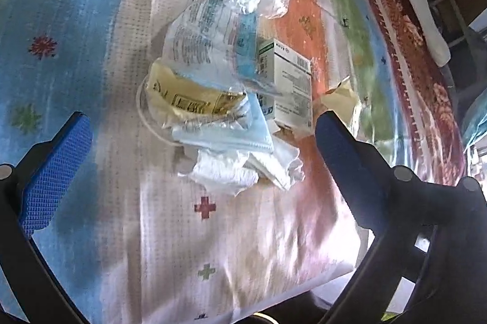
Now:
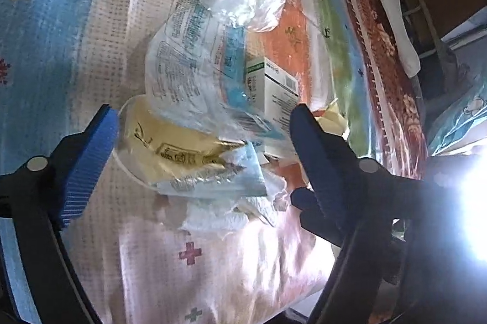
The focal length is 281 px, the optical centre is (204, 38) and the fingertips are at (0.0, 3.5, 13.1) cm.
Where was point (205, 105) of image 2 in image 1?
[216, 73]
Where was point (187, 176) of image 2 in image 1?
[194, 119]
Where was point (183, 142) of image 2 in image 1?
[194, 95]
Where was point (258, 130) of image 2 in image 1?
[268, 98]
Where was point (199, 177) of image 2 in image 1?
[206, 122]
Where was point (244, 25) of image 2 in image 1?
[255, 12]
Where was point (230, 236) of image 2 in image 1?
[243, 194]
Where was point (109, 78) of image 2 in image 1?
[137, 54]
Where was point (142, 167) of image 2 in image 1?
[158, 116]
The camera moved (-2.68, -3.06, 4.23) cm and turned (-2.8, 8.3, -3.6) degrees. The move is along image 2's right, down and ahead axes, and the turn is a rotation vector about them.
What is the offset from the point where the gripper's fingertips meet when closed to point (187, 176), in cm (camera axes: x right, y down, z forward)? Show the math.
Same point in image 1: (194, 119)
Lens distortion: too large to triangulate
Estimated depth ≈ 14.0 cm
Right of the camera ≈ -0.9 cm
Down from the camera ≈ 7.5 cm
Offset = (right, down, depth) - fingertips = (-0.9, 7.5, 14.0) - (0.0, 3.5, 13.1) = (-0.9, 4.0, 0.9) cm
Would the fingertips close on that exact spot? no
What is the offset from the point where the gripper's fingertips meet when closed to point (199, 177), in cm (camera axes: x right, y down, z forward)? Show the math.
Same point in image 1: (206, 122)
Lens distortion: too large to triangulate
Estimated depth ≈ 14.3 cm
Right of the camera ≈ -0.2 cm
Down from the camera ≈ 7.7 cm
Offset = (right, down, depth) - fingertips = (-0.2, 7.7, 14.3) - (0.0, 3.5, 13.1) = (-0.2, 4.2, 1.2) cm
Would the fingertips close on that exact spot? no
